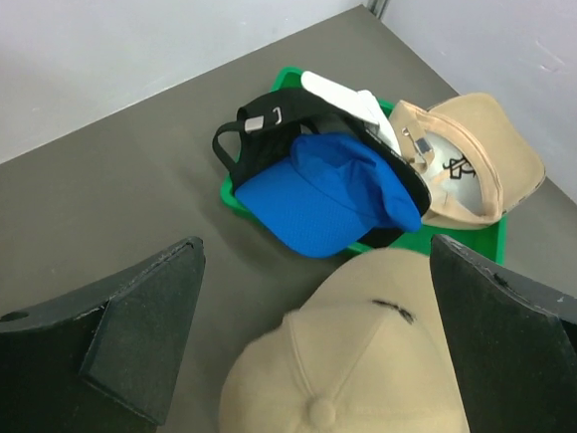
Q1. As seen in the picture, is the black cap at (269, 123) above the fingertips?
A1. yes

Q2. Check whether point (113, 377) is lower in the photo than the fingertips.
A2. yes

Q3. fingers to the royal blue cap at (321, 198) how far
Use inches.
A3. 12.6

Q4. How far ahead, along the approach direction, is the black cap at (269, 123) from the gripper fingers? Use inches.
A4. 10.1

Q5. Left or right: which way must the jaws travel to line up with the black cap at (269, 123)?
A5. left

